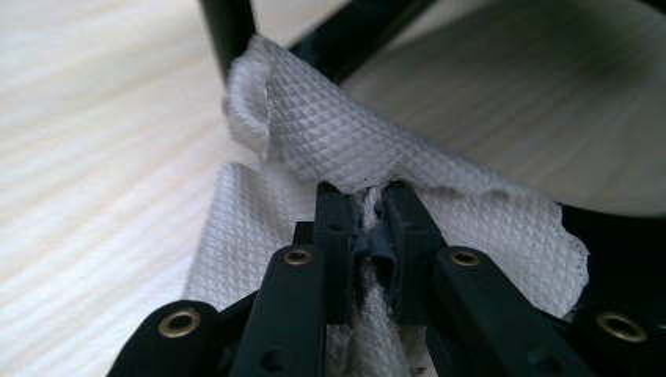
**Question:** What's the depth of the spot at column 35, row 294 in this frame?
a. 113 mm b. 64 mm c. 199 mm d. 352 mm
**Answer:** a.

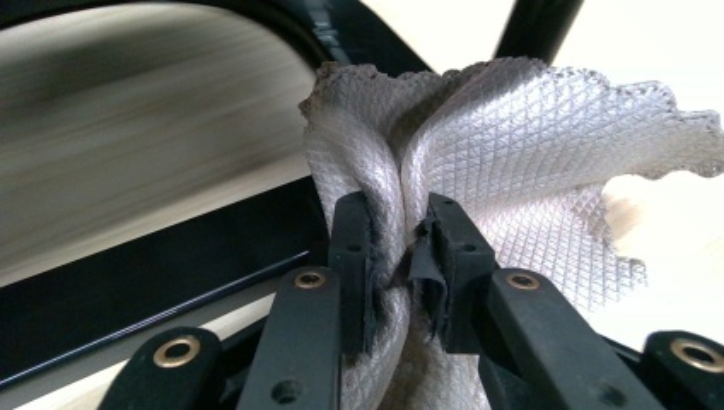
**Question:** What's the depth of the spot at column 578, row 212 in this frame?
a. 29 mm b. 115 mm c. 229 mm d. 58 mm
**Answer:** b.

